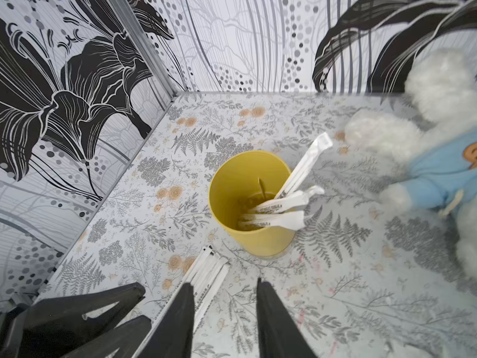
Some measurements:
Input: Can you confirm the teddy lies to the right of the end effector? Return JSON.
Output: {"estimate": true}
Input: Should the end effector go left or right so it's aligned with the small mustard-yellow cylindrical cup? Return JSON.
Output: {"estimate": "right"}
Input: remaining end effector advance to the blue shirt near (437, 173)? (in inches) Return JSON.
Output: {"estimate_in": 7.7}
